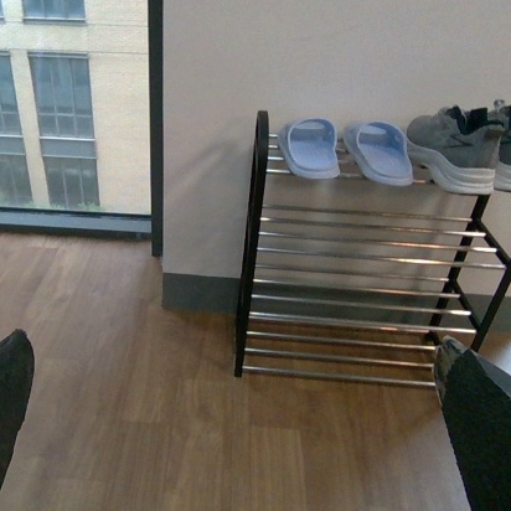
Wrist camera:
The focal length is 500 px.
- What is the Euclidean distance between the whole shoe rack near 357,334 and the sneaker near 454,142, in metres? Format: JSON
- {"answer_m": 0.515}
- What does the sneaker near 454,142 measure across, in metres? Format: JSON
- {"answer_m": 0.158}
